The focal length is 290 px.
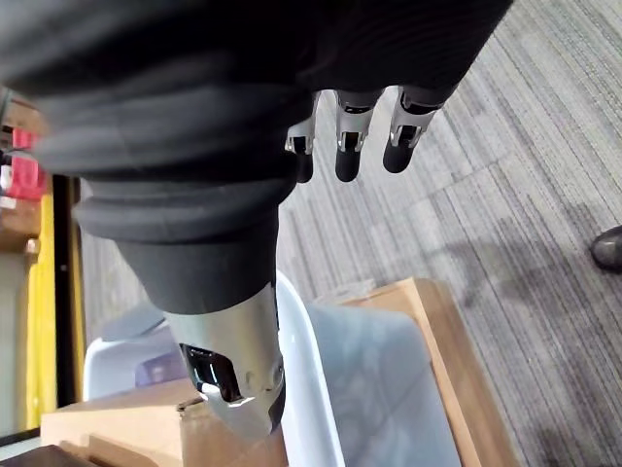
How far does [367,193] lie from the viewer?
0.699m

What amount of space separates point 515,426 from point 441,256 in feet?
1.018

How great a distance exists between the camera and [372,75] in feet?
0.219

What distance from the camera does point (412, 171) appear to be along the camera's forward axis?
0.642 meters

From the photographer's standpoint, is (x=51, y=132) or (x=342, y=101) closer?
(x=51, y=132)

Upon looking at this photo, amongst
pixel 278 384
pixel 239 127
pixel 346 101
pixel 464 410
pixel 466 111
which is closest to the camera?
pixel 239 127

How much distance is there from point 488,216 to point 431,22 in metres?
0.591

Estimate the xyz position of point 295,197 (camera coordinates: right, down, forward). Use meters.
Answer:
(-0.021, -0.132, 0.833)

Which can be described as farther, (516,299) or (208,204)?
(516,299)

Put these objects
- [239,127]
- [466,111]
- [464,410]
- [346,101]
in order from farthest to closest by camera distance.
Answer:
[466,111], [464,410], [346,101], [239,127]

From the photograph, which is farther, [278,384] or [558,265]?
[558,265]

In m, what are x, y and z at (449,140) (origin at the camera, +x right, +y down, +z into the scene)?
(0.299, -0.211, 0.605)

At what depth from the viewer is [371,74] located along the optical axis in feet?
0.218

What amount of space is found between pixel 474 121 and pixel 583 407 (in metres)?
0.521

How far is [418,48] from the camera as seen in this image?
0.060 metres

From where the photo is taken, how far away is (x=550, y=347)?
1.563 ft

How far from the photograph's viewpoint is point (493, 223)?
21.42 inches

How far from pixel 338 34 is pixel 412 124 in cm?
9.2

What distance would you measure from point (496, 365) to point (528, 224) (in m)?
0.253

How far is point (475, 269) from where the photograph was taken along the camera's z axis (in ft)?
1.810

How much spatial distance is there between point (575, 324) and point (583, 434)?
16.8 centimetres

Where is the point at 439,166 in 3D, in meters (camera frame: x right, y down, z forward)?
(0.282, -0.159, 0.611)

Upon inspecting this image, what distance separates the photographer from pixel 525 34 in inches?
21.42
